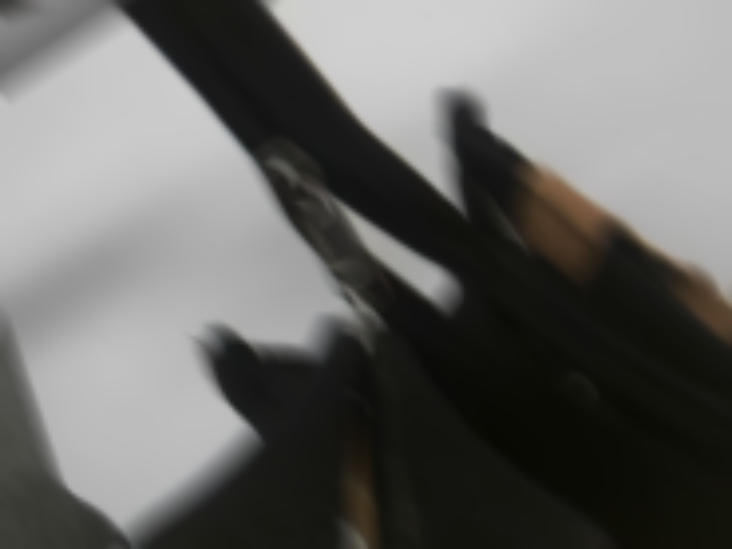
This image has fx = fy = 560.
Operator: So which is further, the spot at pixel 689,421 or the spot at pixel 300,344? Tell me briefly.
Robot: the spot at pixel 300,344
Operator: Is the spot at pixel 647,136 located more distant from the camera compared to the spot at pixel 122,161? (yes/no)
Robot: No
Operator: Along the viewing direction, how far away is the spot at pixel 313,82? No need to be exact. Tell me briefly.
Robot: Roughly 0.10 metres from the viewpoint.
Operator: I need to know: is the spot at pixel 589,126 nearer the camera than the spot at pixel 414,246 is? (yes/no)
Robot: No
